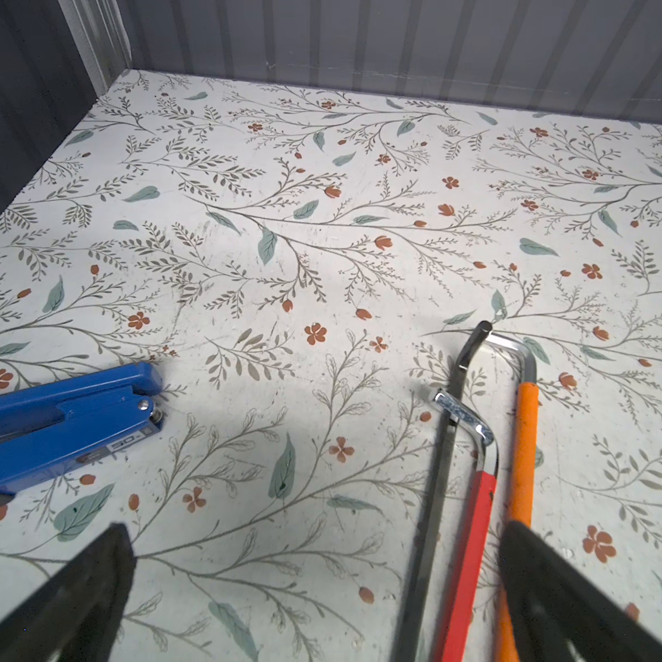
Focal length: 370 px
The hex keys located at <478, 534> sideways from the fingers: how far, in cm? Round it. Write numbers in words. Answer: right by nine centimetres
how far ahead of the gripper tips is the hex keys located at <478, 534> along its axis
Answer in cm. Round it. Write numbers in words. Answer: seven centimetres
